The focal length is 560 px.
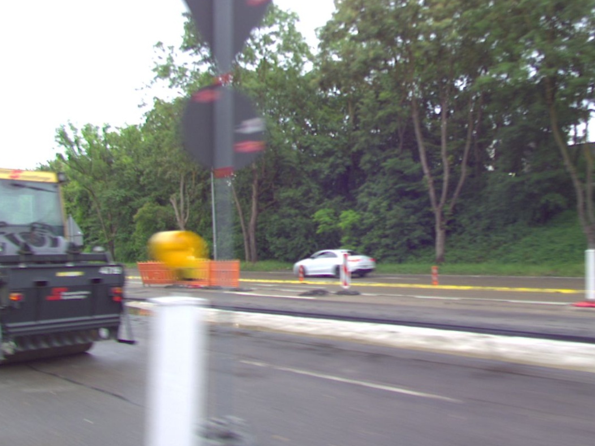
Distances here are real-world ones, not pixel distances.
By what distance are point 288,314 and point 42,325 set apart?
6255mm

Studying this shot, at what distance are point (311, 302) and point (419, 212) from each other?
19189 millimetres

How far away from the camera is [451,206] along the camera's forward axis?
30648 millimetres

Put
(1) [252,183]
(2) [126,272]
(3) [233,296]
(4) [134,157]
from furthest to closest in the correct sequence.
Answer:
(4) [134,157], (1) [252,183], (3) [233,296], (2) [126,272]

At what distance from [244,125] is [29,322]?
5.26 m

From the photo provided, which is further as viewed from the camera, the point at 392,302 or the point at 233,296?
the point at 233,296

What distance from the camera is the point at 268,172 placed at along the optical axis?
41.2 meters

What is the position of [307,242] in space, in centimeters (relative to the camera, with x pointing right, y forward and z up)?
(76, 3671, -123)

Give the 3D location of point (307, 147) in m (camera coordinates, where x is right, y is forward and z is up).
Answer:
(0.72, 36.03, 4.63)

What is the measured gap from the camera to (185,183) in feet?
156

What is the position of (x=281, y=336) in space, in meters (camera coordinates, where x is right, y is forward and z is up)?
(-0.27, 10.52, -2.04)

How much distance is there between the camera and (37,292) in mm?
7742

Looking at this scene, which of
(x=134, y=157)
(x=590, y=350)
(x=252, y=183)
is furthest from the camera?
(x=134, y=157)

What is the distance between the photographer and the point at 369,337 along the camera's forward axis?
9.95 m

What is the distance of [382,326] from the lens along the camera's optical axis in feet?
35.4

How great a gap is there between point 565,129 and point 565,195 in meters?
3.16

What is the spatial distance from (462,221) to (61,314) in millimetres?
25819

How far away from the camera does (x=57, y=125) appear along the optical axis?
5663 centimetres

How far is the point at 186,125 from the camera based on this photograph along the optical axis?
12.9 ft

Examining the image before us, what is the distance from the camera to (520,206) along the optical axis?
2659cm

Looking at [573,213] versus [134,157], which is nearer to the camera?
[573,213]

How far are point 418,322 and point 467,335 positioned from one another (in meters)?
1.48

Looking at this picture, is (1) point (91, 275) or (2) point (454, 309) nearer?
(1) point (91, 275)
